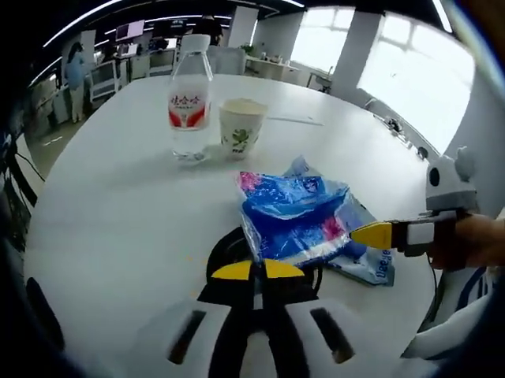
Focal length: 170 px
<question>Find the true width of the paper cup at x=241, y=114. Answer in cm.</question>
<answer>I'd estimate 5.6 centimetres.</answer>
